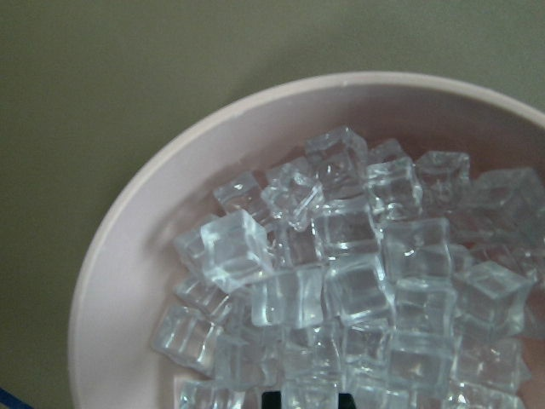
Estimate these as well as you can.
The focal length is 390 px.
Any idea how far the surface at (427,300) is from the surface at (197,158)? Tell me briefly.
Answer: 10.4 centimeters
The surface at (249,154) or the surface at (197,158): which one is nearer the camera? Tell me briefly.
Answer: the surface at (197,158)
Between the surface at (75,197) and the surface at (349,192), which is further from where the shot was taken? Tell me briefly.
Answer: It would be the surface at (75,197).
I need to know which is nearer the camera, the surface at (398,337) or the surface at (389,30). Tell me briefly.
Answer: The surface at (398,337) is nearer.
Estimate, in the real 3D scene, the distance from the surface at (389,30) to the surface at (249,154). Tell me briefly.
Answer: Close to 10.3 centimeters.
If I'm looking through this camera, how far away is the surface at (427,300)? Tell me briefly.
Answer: That's 15.6 centimeters.
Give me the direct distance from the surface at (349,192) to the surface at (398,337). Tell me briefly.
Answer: My estimate is 6.3 centimeters.
